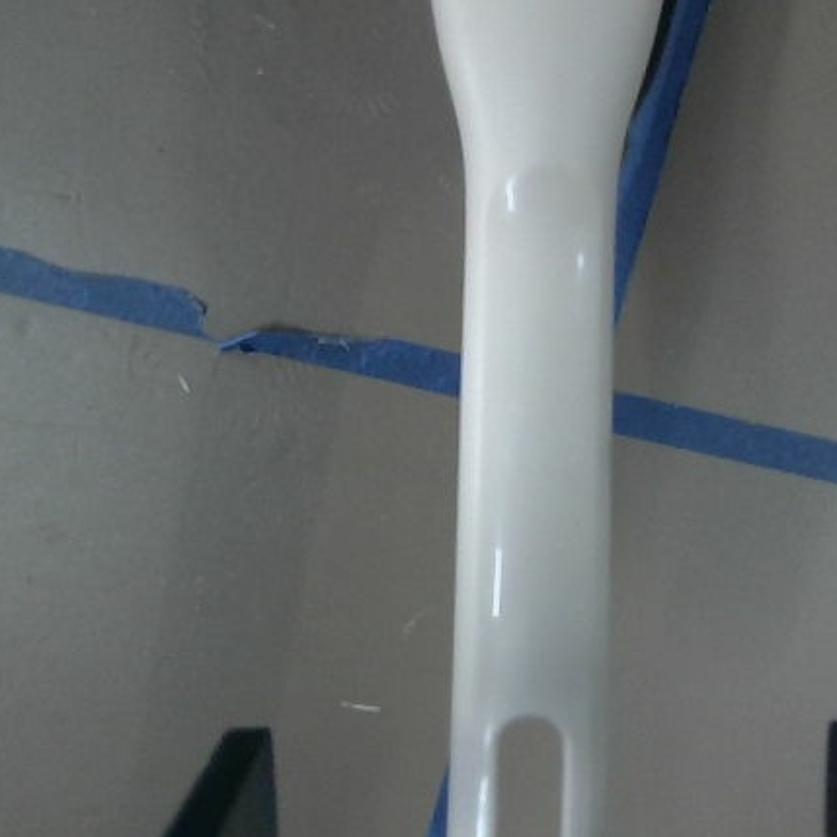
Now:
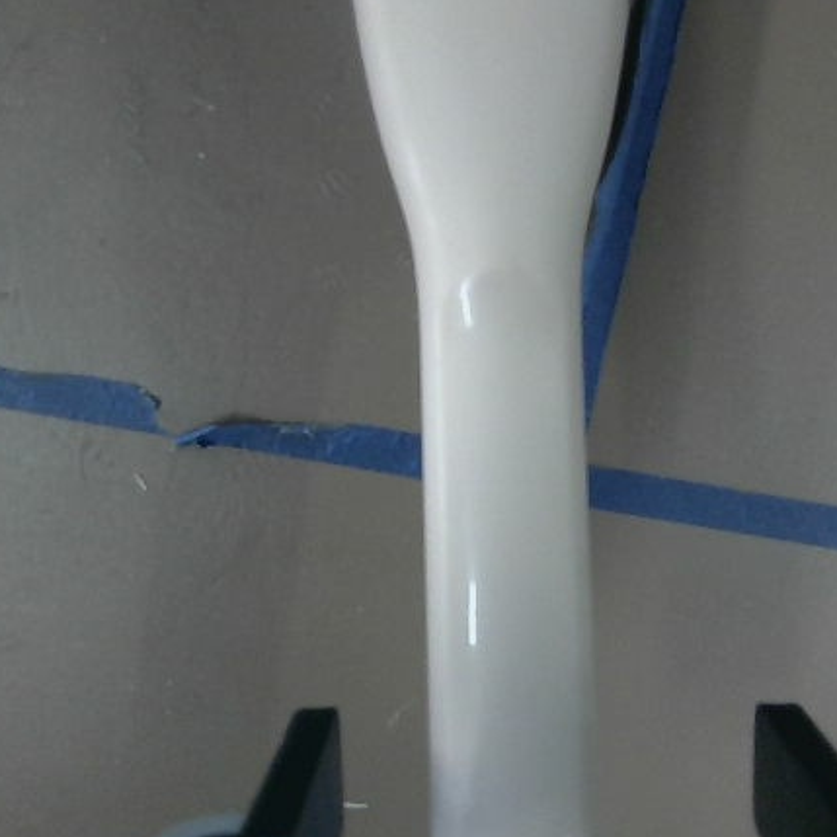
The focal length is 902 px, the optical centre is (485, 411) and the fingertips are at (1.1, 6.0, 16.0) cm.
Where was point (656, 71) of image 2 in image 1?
[693, 11]
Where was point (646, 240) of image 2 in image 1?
[675, 175]
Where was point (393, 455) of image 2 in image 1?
[422, 371]
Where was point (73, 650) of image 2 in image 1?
[110, 544]
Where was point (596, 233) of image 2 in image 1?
[628, 163]
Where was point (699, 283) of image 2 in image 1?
[722, 220]
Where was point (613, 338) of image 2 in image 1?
[638, 268]
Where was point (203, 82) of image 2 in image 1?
[266, 1]
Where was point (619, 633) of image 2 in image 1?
[628, 553]
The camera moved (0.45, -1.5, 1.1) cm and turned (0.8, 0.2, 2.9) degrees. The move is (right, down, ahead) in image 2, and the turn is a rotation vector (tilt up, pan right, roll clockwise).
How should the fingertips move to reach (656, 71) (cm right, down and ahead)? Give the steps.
In image 1: (693, 11)
Lens distortion: small
With the camera's turn undone = (693, 11) rotated by (-0.8, -0.2, -2.9) degrees = (668, 16)
Parallax in y = 16 - 71 = -55 px
Pixels from centre = 16 - 411 = -395 px
Depth = (focal length * move down - pixels from centre * move ahead) / parallax = (902 * (-1.5) - (-395) * 1.1) / (-55) = (-1353 - (-434.5)) / (-55) = -918.5 / (-55) = 16.7 cm
Right of the camera = (x - centre x) * depth / focal length = (656 - 485) * 16.7 / 902 = 3.2 cm
Down from the camera = (y - centre y) * depth / focal length = (71 - 411) * 16.7 / 902 = -6.3 cm
From the fingertips = (right, down, depth) - fingertips = (3.2, -6.3, 16.7) - (1.1, 6.0, 16.0) = (2.1, -12.3, 0.7) cm
Is that point where the fingertips would close? no
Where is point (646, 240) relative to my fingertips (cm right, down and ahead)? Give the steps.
In image 1: (675, 175)
Lens distortion: small
With the camera's turn undone = (675, 175) rotated by (-0.8, -0.2, -2.9) degrees = (659, 179)
Parallax in y = 179 - 240 = -61 px
Pixels from centre = 179 - 411 = -232 px
Depth = (focal length * move down - pixels from centre * move ahead) / parallax = (902 * (-1.5) - (-232) * 1.1) / (-61) = (-1353 - (-255.2)) / (-61) = -1097.8 / (-61) = 18.0 cm
Right of the camera = (x - centre x) * depth / focal length = (646 - 485) * 18.0 / 902 = 3.2 cm
Down from the camera = (y - centre y) * depth / focal length = (240 - 411) * 18.0 / 902 = -3.4 cm
From the fingertips = (right, down, depth) - fingertips = (3.2, -3.4, 18.0) - (1.1, 6.0, 16.0) = (2.1, -9.4, 2.0) cm
Is that point where the fingertips would close? no
